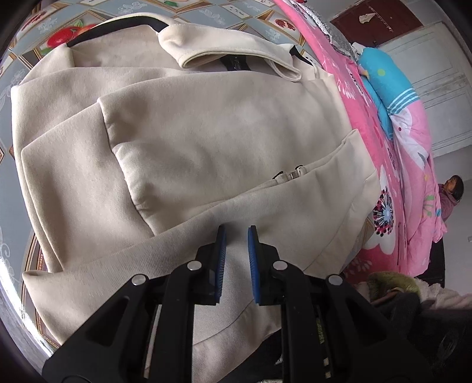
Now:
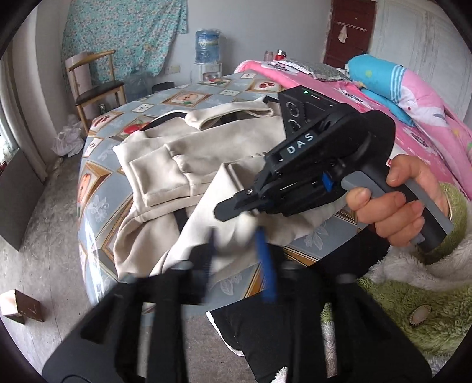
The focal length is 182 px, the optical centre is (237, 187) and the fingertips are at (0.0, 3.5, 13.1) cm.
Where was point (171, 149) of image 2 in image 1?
[112, 119]
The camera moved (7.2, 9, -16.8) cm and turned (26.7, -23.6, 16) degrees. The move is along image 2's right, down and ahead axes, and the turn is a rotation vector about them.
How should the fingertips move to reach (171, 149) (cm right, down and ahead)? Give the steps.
Same point in image 1: (112, 119)
Lens distortion: noticeable, but triangulation still works here
With the camera's turn undone = (112, 119) rotated by (-26.7, 23.6, -16) degrees = (203, 231)
Parallax in y = 231 - 149 = 82 px
Pixels from centre = 231 - 187 = 44 px
Depth = (focal length * move down - pixels from centre * move ahead) / parallax = (182 * 9 - 44 * (-16.8)) / 82 = (1638 - (-739.2)) / 82 = 2377.2 / 82 = 29.0 cm
Right of the camera ~ -11.1 cm
Down from the camera ~ -6.4 cm
From the fingertips = (right, down, depth) - fingertips = (-11.1, -6.4, 29.0) - (0.0, 3.5, 13.1) = (-11.1, -9.9, 15.9) cm
Is that point where the fingertips would close? no
